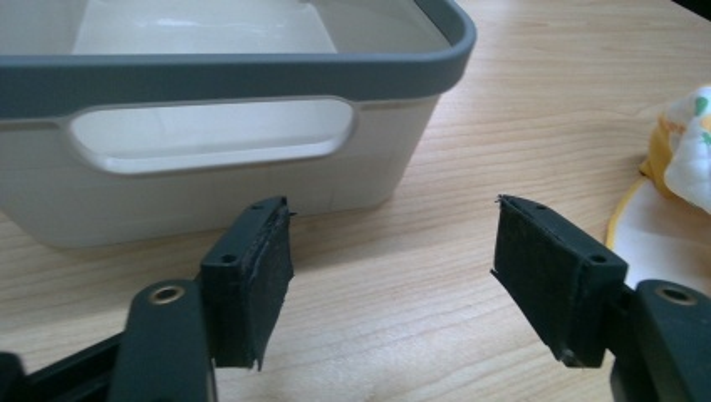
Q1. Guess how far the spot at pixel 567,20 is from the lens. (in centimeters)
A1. Approximately 42.0 centimeters

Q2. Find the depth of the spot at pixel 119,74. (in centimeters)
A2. Approximately 9.0 centimeters

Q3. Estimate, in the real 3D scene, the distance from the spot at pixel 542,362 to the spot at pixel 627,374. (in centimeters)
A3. Approximately 10.3 centimeters

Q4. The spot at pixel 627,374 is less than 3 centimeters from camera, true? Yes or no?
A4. No

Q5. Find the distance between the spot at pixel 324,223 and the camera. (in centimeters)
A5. Approximately 18.1 centimeters

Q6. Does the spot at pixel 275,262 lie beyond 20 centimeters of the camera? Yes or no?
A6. No

